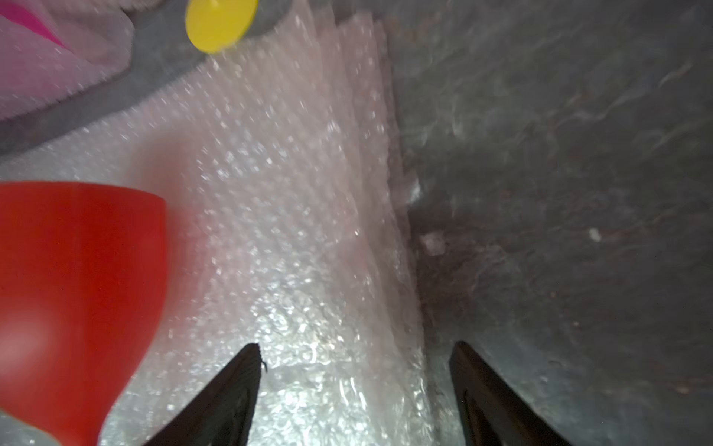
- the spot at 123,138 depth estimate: 19 cm
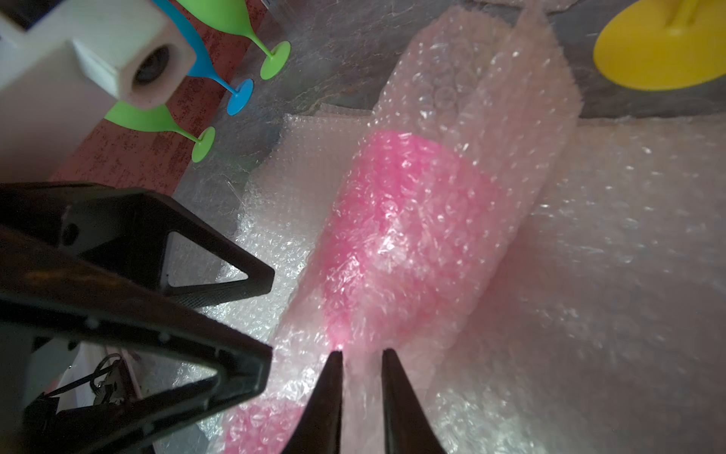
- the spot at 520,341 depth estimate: 13 cm
